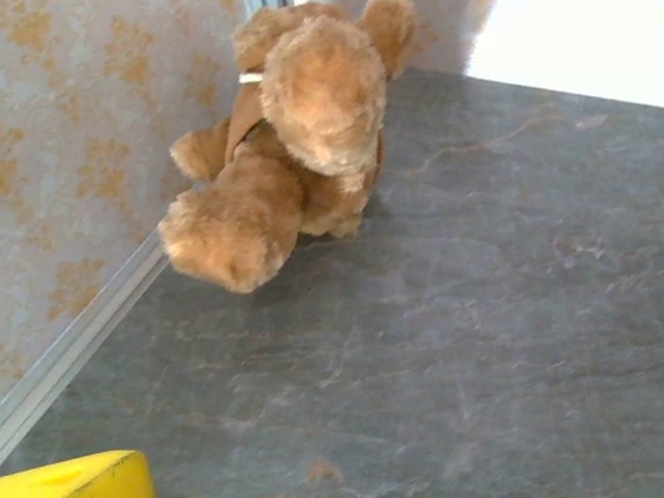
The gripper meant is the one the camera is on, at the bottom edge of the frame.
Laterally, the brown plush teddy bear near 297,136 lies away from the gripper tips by 5.8 cm left.
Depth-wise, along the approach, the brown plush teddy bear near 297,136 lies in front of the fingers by 21.4 cm.
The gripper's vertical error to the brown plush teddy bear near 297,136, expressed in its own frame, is 1.4 cm up.
